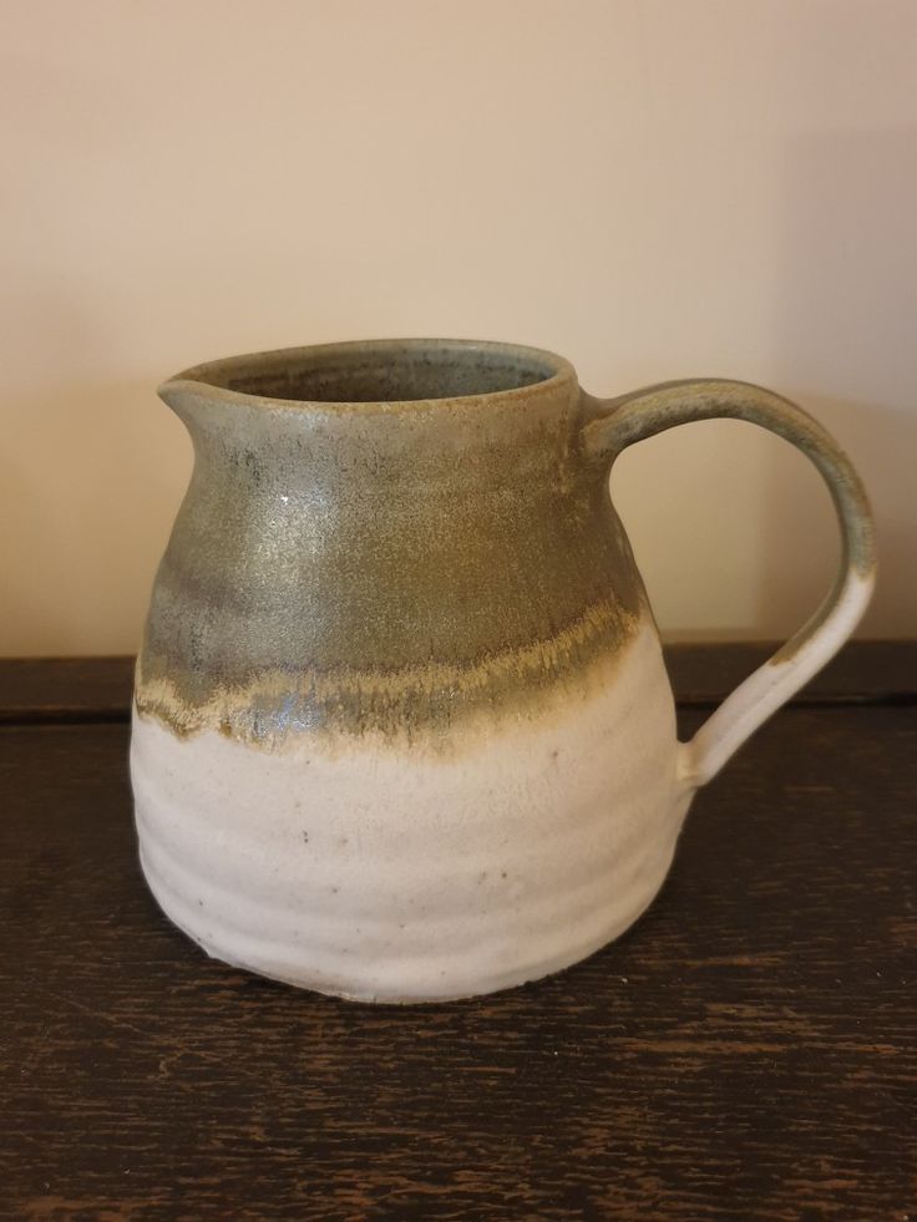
The physical length of the pitcher rim located at (297, 355) comes to roughly 3.6 inches.
The handle curve located at (850, 517) measures 2.5 inches across.
The range from the camera to the ceramic pitcher located at (425, 664) is 12.3 inches.
The ceramic pitcher located at (425, 664) measures 5.4 inches across.
